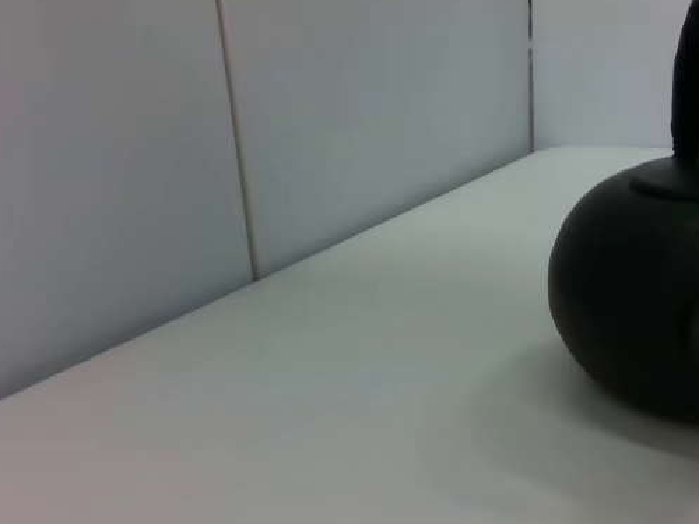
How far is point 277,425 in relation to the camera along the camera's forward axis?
1.158 ft

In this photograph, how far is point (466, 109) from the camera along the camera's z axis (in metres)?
0.719

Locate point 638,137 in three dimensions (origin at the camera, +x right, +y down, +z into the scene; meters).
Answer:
(0.262, -0.113, 0.780)

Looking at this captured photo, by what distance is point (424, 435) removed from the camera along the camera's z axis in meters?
0.334

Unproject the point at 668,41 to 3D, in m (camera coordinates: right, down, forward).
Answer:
(0.273, -0.189, 0.738)

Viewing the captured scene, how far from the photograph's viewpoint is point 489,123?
0.753m

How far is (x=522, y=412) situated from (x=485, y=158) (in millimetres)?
442

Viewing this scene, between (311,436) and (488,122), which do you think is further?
(488,122)

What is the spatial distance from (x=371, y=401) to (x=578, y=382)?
8.9cm

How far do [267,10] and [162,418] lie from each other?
268 millimetres

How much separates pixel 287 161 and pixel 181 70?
0.334 ft

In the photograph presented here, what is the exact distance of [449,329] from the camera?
0.431m

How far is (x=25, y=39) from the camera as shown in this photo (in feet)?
1.310

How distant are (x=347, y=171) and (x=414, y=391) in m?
0.261

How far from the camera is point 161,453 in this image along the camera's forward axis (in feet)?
1.123

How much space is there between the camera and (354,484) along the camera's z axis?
30.6 centimetres

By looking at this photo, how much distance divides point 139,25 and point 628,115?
0.489 meters

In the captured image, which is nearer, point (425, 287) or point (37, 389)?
point (37, 389)

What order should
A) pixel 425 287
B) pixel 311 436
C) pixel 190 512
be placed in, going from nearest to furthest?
pixel 190 512
pixel 311 436
pixel 425 287

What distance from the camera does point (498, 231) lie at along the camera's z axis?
1.913ft

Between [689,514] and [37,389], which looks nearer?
[689,514]

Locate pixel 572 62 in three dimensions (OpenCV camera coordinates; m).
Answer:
(0.204, -0.183, 0.787)

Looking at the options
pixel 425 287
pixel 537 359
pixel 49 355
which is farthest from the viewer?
pixel 425 287
